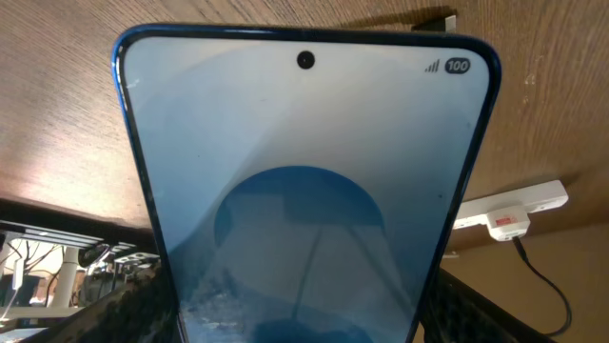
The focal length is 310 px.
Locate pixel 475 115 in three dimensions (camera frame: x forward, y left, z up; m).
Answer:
(0.062, -0.034, 0.011)

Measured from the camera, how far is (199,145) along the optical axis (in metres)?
0.066

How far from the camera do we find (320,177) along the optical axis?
69 mm

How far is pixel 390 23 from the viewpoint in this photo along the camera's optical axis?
175mm

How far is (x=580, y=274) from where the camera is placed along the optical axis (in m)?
0.666

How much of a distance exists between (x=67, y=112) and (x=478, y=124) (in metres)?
0.253

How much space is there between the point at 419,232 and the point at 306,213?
0.093 feet

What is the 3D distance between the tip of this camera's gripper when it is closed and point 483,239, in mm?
748

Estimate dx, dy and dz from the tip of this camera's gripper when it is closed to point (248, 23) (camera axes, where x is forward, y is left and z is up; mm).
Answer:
(71, 29, 114)

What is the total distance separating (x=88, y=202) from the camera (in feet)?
1.115

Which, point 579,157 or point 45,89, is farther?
point 579,157

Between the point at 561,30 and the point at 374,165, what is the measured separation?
0.209 metres

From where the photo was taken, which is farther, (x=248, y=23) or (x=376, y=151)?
(x=248, y=23)

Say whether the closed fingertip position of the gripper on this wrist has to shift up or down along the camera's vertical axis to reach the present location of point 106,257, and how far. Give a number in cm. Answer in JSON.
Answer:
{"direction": "down", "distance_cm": 8.9}

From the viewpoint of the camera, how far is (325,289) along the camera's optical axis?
0.279 feet

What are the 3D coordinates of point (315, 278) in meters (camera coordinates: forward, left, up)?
(0.083, -0.003, -0.029)

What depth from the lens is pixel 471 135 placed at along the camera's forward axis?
64 mm

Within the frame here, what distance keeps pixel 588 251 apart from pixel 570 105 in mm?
618

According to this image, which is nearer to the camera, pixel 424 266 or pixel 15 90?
pixel 424 266

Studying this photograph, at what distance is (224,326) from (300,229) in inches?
1.73

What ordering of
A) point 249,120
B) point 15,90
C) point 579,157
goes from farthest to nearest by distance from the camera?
point 579,157
point 15,90
point 249,120

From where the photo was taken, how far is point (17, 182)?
0.948ft

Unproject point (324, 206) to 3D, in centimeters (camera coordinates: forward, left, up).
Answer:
(7.2, -0.4, -0.8)

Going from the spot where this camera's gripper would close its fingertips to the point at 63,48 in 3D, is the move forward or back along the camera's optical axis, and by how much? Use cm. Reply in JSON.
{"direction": "forward", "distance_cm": 7.3}

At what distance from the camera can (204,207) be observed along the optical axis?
0.239 ft

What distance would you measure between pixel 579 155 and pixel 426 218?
408 millimetres

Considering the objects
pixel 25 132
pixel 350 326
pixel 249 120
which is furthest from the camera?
pixel 25 132
